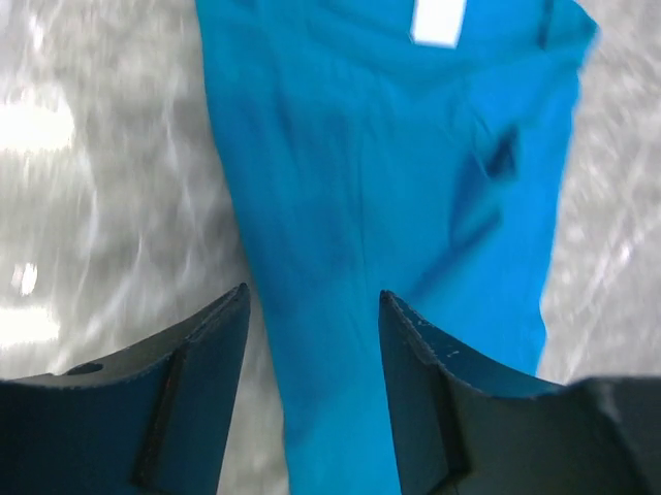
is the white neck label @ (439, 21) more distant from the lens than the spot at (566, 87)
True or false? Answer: false
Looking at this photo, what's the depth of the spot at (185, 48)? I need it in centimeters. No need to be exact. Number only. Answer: 16
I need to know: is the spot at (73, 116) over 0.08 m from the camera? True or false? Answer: true
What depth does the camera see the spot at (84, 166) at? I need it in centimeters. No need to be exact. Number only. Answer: 15
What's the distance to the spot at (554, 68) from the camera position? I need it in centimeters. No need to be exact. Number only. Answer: 24
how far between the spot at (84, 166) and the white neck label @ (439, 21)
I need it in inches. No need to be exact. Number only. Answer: 7
